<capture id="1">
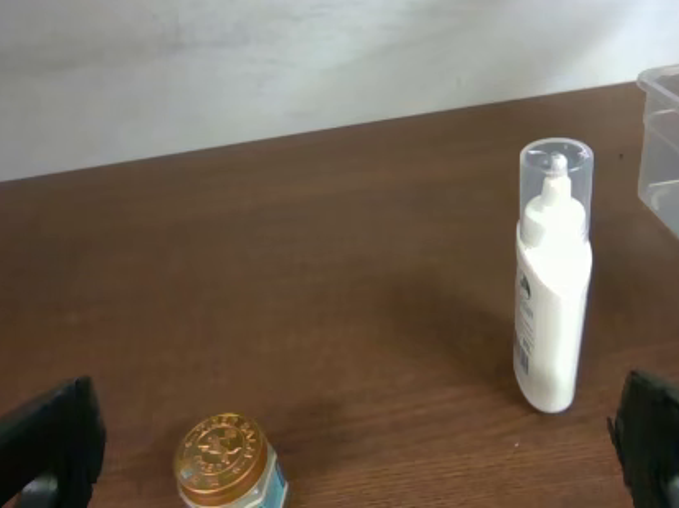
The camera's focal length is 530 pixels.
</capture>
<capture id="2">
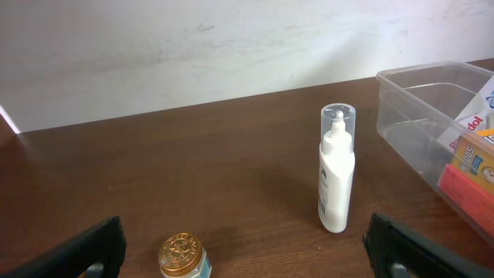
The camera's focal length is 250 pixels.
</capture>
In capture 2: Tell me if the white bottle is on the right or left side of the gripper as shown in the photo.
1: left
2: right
2: right
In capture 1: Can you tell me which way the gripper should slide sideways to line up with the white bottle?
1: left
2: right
2: right
